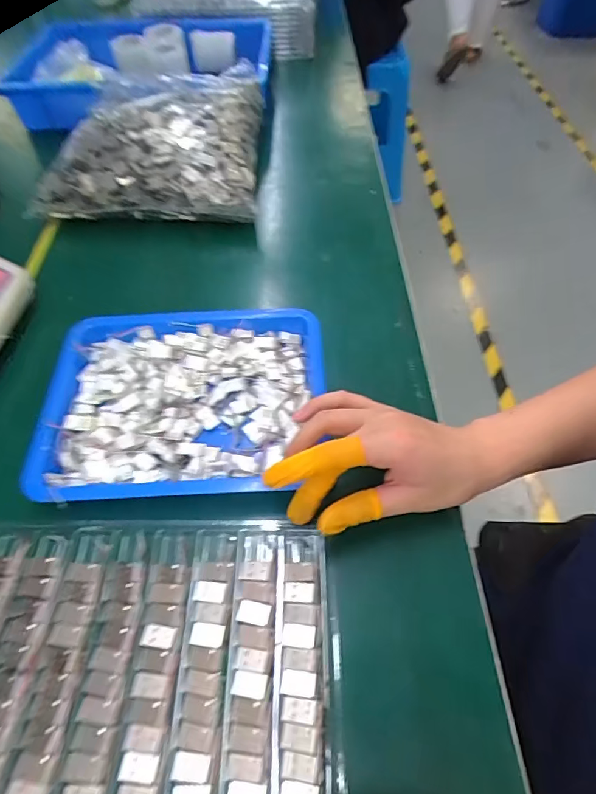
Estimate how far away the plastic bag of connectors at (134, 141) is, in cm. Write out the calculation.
Edges: (37, 188), (256, 187)
Real span ≈ 25.6 cm
Apparent span = √((256 - 37)² + (188 - 187)²) = 219 px
Focal length ≈ 460 px
Distance = focal length · real span / apparent span = 460 · 25.6 / 219 = 53.8 cm
